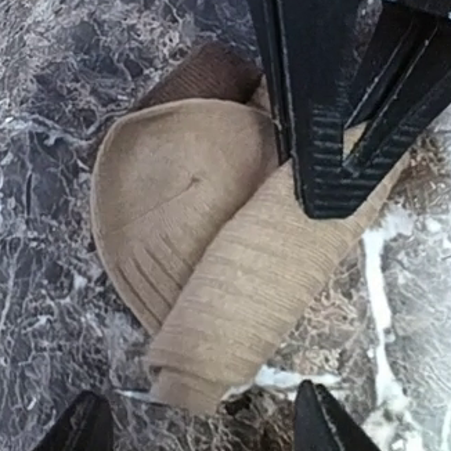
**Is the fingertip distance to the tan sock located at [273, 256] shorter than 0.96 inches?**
No

